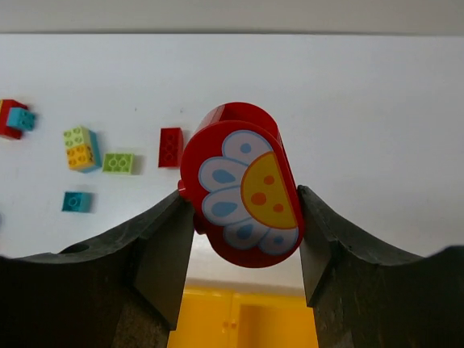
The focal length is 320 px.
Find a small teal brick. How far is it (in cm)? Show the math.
Position in the image: (22, 119)
Endpoints: (19, 129), (24, 109)
Size in the image = √((24 − 19)² + (129 − 109)²) = 21 px
Physical size ≈ 3.5 cm
Depth = focal length × physical size ÷ size in the image = 320 × 3.5 ÷ 21 = 53.3 cm
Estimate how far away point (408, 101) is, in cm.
48.2
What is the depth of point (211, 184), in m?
0.117
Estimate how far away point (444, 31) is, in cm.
48.8
